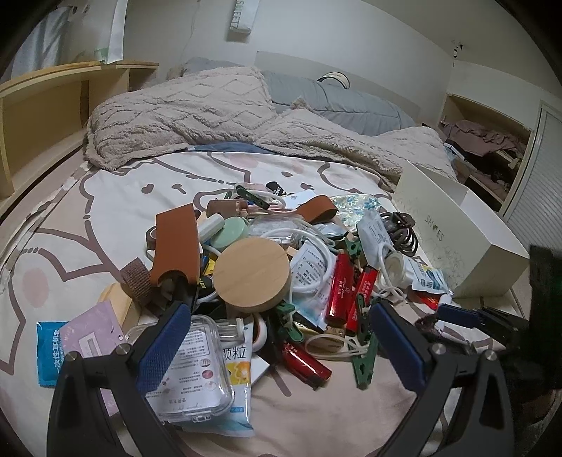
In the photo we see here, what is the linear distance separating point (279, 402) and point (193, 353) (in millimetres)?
85

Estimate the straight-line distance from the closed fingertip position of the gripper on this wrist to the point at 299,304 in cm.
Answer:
6.3

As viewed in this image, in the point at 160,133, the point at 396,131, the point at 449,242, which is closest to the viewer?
the point at 449,242

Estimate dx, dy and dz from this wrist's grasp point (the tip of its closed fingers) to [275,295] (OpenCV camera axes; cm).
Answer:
(-0.3, 0.6, 2.7)

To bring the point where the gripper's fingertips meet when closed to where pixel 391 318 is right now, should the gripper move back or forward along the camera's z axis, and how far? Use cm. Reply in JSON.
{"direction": "back", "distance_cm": 4.2}

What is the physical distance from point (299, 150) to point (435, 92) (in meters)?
1.447

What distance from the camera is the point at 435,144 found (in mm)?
557

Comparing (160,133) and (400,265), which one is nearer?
(400,265)

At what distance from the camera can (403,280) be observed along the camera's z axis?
9.59 inches

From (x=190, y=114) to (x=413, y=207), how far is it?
0.610m

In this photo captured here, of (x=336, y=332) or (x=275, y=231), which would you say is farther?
(x=275, y=231)

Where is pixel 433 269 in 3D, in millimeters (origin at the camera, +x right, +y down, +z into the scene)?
(246, 45, 278)

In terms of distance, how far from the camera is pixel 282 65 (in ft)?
2.914

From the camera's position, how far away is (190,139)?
49.9cm

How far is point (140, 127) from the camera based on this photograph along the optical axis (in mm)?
376

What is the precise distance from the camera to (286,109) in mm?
752

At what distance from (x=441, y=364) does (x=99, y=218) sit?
1.235 ft

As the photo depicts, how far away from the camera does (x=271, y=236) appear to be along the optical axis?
23.4 cm

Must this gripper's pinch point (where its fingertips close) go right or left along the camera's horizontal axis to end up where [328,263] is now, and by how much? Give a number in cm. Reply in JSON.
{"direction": "right", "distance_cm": 5.0}

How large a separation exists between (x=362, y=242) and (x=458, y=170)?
0.886 m

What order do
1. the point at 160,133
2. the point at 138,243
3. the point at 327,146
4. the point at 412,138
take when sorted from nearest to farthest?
the point at 138,243
the point at 160,133
the point at 327,146
the point at 412,138

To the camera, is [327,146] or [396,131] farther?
[396,131]

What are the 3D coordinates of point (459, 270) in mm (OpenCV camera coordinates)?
(279, 45, 244)

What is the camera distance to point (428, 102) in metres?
1.037

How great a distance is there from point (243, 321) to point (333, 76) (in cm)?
114.4

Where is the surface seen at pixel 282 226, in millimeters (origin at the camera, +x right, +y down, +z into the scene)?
(5, -18, 254)

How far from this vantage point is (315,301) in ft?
0.628
